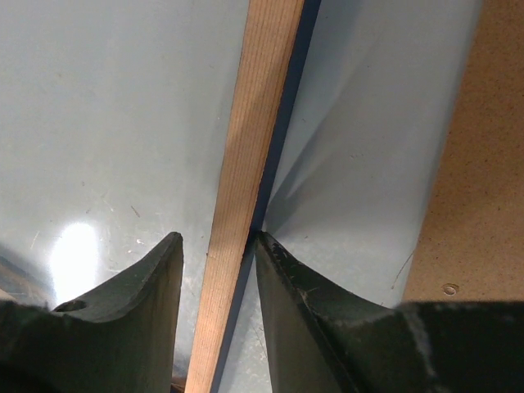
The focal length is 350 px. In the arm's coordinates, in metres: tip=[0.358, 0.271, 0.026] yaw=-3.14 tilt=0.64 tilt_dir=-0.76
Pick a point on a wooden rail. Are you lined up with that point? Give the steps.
Wooden rail: pixel (263, 98)
Going straight down, the gripper lands at: (218, 238)
Gap right in the picture ≈ 0.019 m
Gap up in the picture ≈ 0.061 m
Picture right, in the arm's axes = (cos(yaw), sin(yaw)) = (cos(-3.14), sin(-3.14)) = (-1.000, -0.002)
Picture up, in the arm's axes = (-sin(yaw), cos(yaw)) = (0.002, -1.000)
Move = gap right · picture right + gap up · picture up = 0.019 · (-1.000, -0.002) + 0.061 · (0.002, -1.000) = (-0.019, -0.061) m
Target = tip + move = (0.358, 0.271) + (-0.019, -0.061) = (0.339, 0.210) m
Length of the move = √((-0.019)² + (-0.061)²) = 0.064 m
Lined up (within 0.02 m)? 0.064 ≥ 0.02, so no
